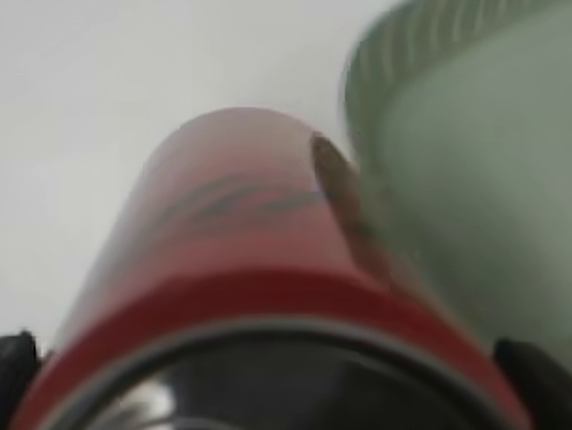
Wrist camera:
What depth would a depth sensor at the camera report for the surface at (12, 87) (cm)?
36.6

What depth would a depth sensor at the camera report for the surface at (379, 113) (cm)?
37.2

What depth would a depth sensor at the camera report for the surface at (486, 154) (cm)?
37.2

What depth would a depth sensor at the camera report for the surface at (392, 66) (cm)?
37.1

What depth would a depth sensor at the camera report for the surface at (2, 122) (cm)?
36.6

What depth would a depth sensor at the camera report for the surface at (162, 14) (cm)?
36.9

